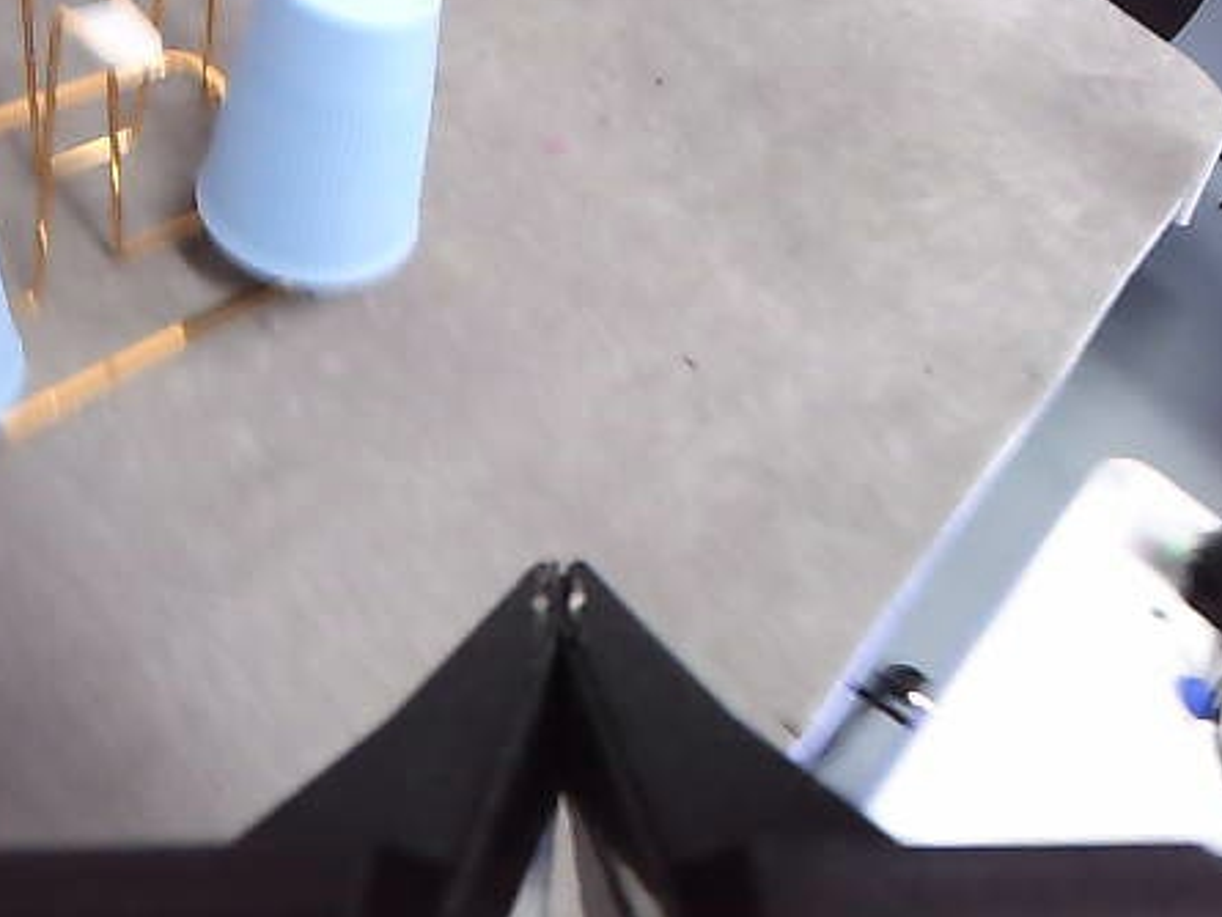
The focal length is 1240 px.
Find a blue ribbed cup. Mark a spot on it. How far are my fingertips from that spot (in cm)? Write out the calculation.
Where the fingertips would meet: pixel (557, 604), depth ≈ 13.3 cm
Blue ribbed cup: pixel (308, 185), depth ≈ 41.9 cm
Forward = object depth − fingertip depth = 41.9 − 13.3 = 28.6 cm
Right of the fingertips ≈ -8.4 cm
Down from the fingertips ≈ -8.3 cm
Straight-line distance = √(forward² + right² + down²) = √(28.6² + (-8.4)² + (-8.3)²) = 30.9 cm
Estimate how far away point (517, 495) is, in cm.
46.4
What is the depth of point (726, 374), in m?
0.528
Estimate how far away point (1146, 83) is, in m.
0.763
